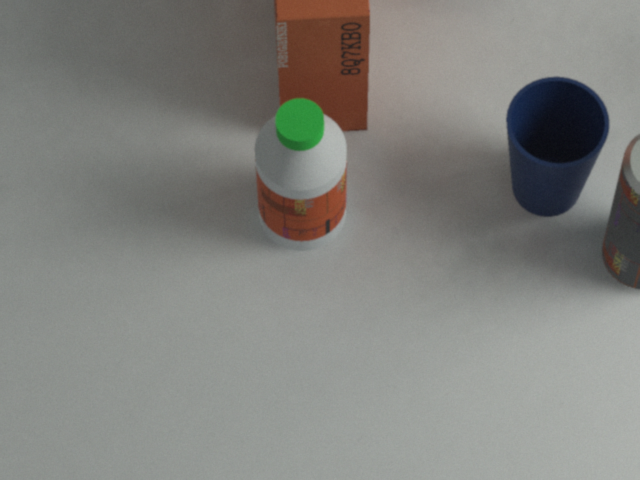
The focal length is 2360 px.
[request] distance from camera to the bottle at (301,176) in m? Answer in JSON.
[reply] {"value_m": 1.47}
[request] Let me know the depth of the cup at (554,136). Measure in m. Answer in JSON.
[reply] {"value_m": 1.56}
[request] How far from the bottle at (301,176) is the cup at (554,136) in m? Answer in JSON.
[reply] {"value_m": 0.19}
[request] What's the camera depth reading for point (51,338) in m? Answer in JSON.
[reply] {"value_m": 1.53}
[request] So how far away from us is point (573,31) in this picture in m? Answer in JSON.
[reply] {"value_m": 1.62}
